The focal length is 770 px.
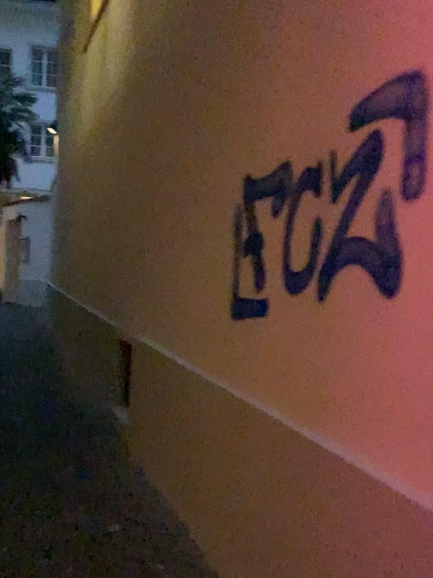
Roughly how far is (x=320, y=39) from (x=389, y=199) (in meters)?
0.74

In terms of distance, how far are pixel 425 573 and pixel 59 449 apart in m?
3.58

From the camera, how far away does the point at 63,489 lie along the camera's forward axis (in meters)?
4.17

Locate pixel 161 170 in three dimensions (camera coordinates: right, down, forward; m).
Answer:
(-0.32, -0.69, 4.56)

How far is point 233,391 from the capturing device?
3031mm

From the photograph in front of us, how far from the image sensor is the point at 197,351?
3.64 metres

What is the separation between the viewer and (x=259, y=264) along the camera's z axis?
2911 millimetres

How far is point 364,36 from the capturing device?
216 cm

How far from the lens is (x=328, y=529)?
7.08ft

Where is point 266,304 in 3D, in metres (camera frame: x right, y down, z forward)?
(0.18, 0.06, 2.81)

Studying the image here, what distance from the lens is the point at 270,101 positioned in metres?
2.89

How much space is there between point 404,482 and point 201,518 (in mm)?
1731

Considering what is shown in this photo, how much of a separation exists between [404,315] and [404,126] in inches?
18.5

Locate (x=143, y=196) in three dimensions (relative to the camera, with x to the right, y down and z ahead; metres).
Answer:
(-0.47, -0.59, 4.96)

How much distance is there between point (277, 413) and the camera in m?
2.61

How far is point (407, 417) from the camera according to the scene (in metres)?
1.84
